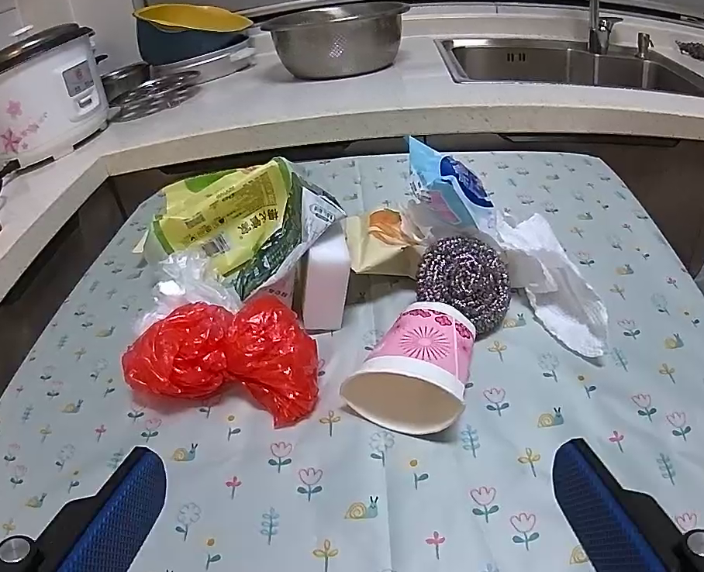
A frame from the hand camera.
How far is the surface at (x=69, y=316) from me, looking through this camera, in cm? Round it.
47 centimeters

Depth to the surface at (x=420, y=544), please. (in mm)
240 millimeters

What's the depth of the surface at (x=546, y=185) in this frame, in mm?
536 millimeters

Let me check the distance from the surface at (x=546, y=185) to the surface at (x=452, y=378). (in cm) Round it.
36 centimeters

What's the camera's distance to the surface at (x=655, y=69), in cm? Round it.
87 centimeters

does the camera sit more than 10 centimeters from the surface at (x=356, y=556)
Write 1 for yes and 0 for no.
1

